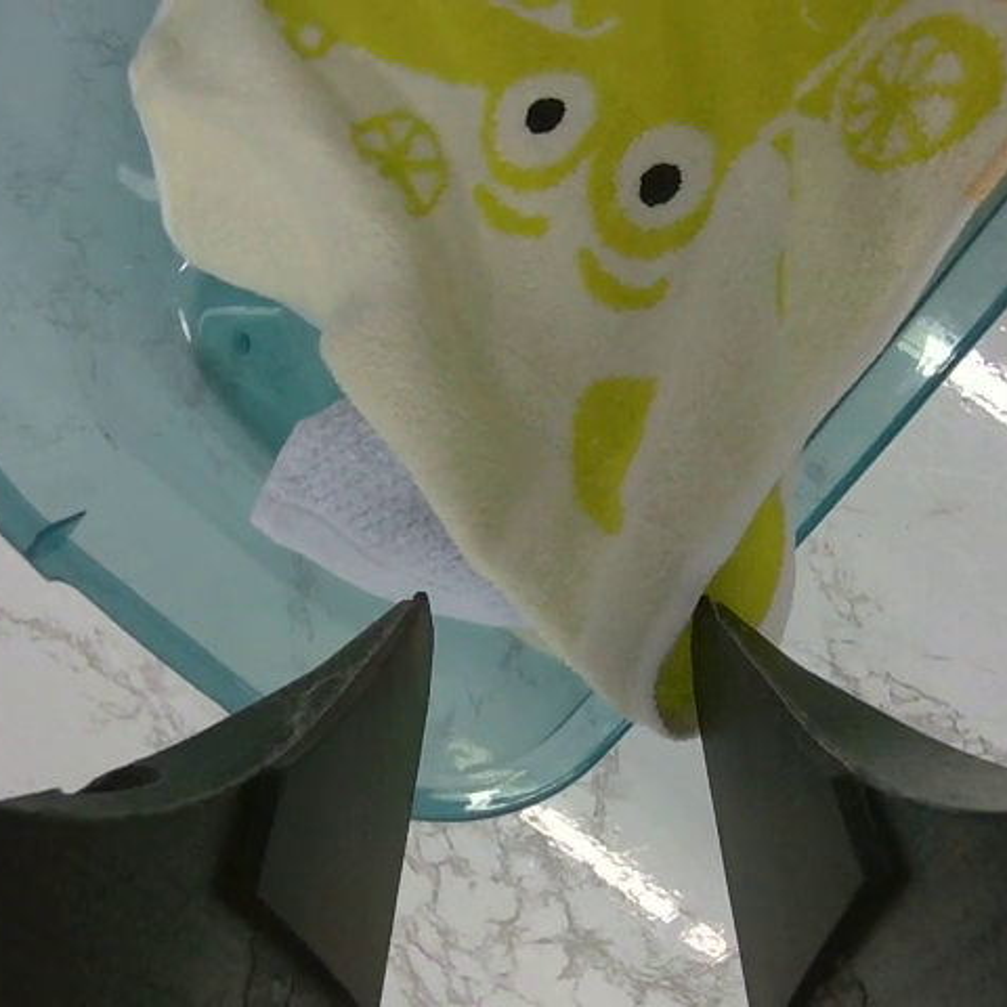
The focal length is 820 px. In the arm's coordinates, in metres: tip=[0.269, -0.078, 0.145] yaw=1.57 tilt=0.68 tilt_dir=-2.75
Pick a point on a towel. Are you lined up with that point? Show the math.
Towel: at (598, 242)
Going straight down, the gripper lands at: (571, 603)
Offset right in the image: about -0.003 m
Offset up in the image: about 0.068 m
Image right, in the arm's axes = (cos(yaw), sin(yaw)) = (cos(1.57), sin(1.57)) = (0.001, 1.000)
Image up, in the arm's axes = (-sin(yaw), cos(yaw)) = (-1.000, 0.001)
Move = offset right * image right + offset up * image up = -0.003 * (0.001, 1.000) + 0.068 * (-1.000, 0.001) = (-0.068, -0.003) m
Goal = tip + move = (0.269, -0.078) + (-0.068, -0.003) = (0.201, -0.081) m
Distance to move = sqrt((-0.068)^2 + (-0.003)^2) = 0.068 m
Lined up (within 0.02 m)? 0.068 >= 0.02, so no
